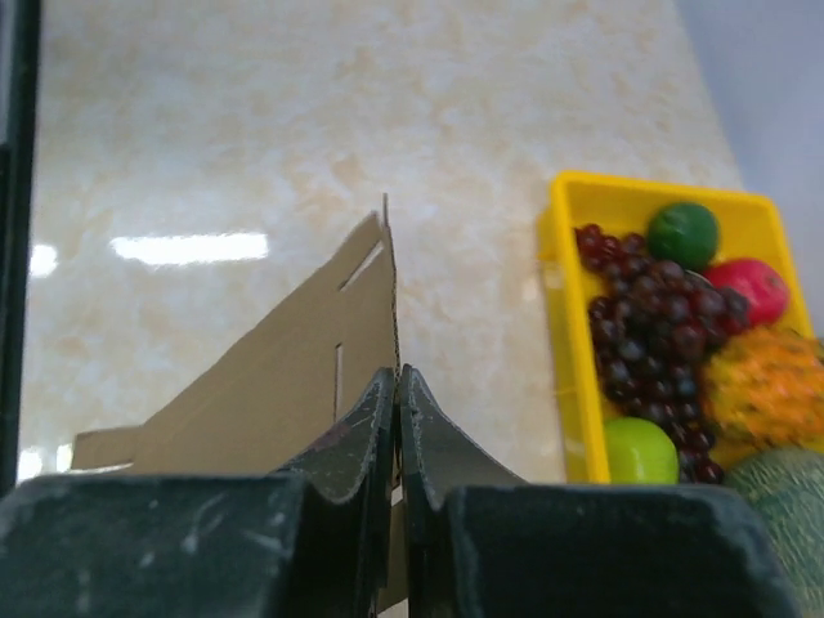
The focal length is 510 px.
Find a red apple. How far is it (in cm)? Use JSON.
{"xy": [748, 276], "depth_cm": 44.5}
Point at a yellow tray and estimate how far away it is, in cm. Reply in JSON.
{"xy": [622, 205], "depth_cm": 46.9}
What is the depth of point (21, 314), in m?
0.349
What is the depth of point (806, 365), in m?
0.378
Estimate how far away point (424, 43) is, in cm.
51.9
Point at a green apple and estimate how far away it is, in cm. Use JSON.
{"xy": [641, 453], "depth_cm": 36.7}
